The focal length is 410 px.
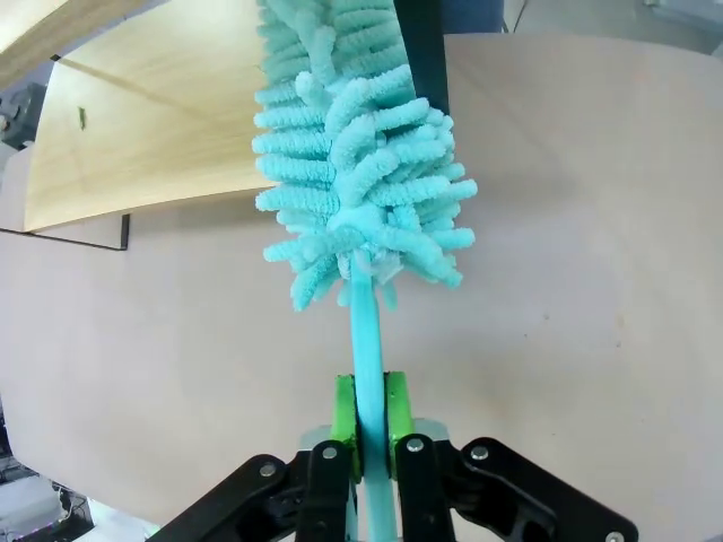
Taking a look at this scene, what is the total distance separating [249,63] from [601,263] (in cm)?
34.9

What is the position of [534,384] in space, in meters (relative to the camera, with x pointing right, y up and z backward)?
(0.164, -0.099, -0.353)

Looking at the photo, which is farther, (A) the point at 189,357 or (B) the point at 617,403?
(A) the point at 189,357

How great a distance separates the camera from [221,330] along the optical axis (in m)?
0.428

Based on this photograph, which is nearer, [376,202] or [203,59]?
[376,202]

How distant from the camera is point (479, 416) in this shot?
1.193 ft

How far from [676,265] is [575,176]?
14.1 cm

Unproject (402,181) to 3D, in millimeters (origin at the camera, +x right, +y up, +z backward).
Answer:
(11, 28, -112)

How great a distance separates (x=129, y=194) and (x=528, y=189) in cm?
34.8

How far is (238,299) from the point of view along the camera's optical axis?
0.424m

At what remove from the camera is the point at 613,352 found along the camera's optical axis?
33.6 centimetres

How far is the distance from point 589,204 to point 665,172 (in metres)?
0.104

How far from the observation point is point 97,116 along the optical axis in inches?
11.34

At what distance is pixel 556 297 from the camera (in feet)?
1.156

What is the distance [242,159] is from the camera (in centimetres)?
25.0

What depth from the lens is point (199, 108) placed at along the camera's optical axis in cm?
26.0

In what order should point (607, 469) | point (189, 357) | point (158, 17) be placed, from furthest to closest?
1. point (189, 357)
2. point (607, 469)
3. point (158, 17)

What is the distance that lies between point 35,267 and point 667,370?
2.862 feet

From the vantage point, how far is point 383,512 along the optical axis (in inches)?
4.65

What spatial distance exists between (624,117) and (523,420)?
32.6 centimetres

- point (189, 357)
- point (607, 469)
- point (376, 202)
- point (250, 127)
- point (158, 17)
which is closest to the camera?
point (376, 202)

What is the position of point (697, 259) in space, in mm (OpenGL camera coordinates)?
(345, 21, -316)

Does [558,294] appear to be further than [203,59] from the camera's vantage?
Yes
